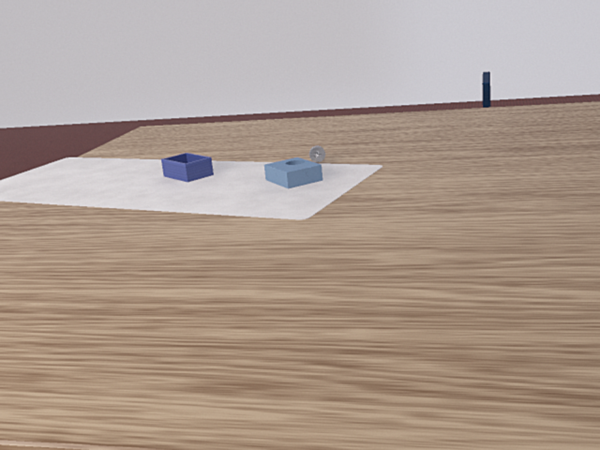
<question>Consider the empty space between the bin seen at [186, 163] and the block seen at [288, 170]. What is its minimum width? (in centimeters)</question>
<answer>about 9.7 cm</answer>
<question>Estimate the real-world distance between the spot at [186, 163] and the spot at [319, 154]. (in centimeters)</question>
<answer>about 18.9 cm</answer>
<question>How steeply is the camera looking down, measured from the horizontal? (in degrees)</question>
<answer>about 18 degrees</answer>
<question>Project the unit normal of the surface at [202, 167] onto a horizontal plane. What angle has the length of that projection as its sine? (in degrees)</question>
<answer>about 90 degrees</answer>
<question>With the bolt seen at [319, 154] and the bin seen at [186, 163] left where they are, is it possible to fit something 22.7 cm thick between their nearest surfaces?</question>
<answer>no</answer>
